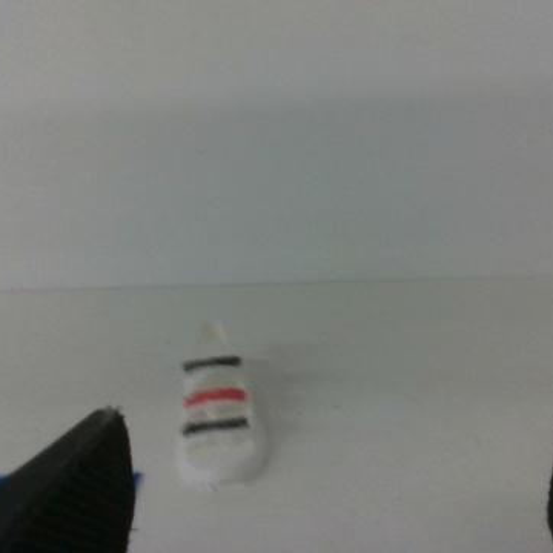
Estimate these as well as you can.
The side of the gripper that the shoe near (221, 426) is on is the left.
The along-axis distance from the fingertips to the shoe near (221, 426) works out to 290 mm.
